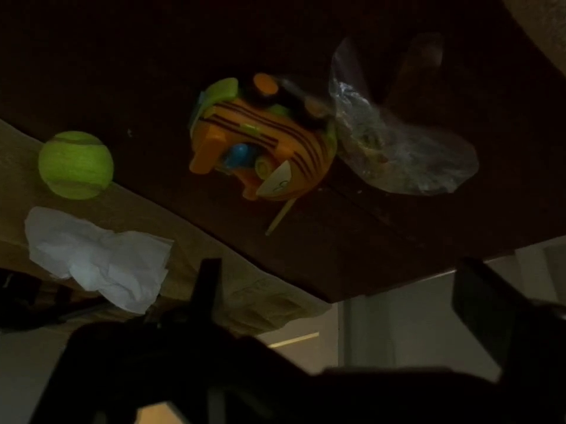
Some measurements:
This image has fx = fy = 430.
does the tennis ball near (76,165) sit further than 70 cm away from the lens No
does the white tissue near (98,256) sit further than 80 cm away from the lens No
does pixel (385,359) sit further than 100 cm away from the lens Yes
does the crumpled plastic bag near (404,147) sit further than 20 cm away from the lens Yes
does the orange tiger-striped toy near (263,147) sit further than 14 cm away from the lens Yes
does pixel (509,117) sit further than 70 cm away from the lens No
